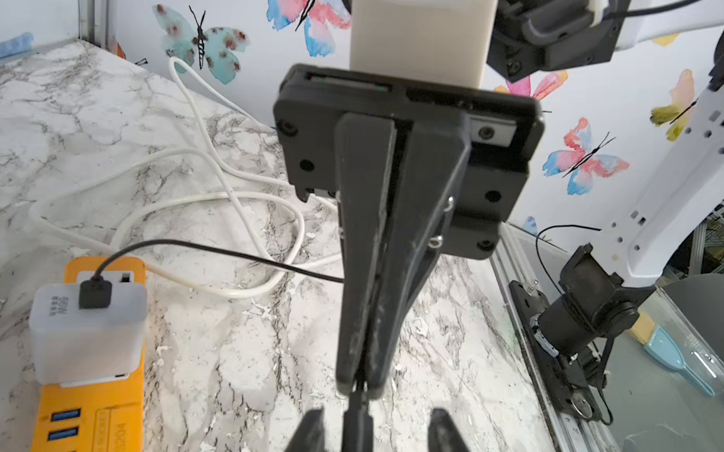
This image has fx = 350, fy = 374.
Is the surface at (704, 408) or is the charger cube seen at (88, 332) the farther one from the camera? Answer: surface at (704, 408)
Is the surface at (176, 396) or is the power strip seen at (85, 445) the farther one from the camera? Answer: surface at (176, 396)
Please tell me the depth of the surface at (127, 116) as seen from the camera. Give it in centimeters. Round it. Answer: 46
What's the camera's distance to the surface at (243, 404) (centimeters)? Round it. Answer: 28
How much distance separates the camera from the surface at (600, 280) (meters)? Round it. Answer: 0.42
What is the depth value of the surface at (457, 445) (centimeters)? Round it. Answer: 8
